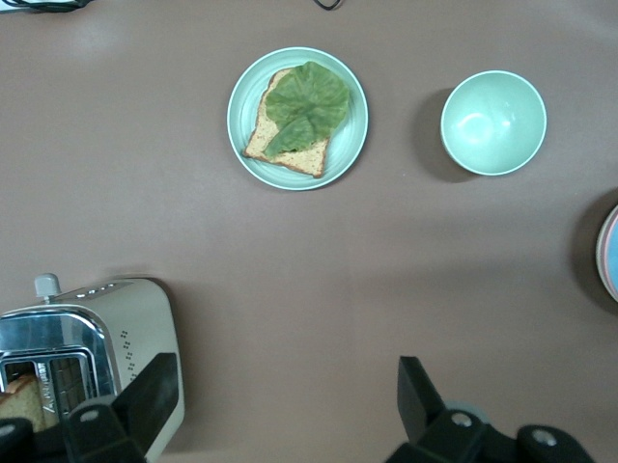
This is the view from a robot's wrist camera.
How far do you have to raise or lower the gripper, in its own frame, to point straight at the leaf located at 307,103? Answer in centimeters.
Up: 22 cm
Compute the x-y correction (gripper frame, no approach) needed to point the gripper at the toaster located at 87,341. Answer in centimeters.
Left: 24 cm; down: 8 cm
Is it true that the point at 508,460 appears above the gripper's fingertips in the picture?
No
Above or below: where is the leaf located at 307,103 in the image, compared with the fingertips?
Above
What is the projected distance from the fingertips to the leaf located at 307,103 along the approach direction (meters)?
0.38 m
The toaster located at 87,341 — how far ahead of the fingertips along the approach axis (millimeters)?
239 mm
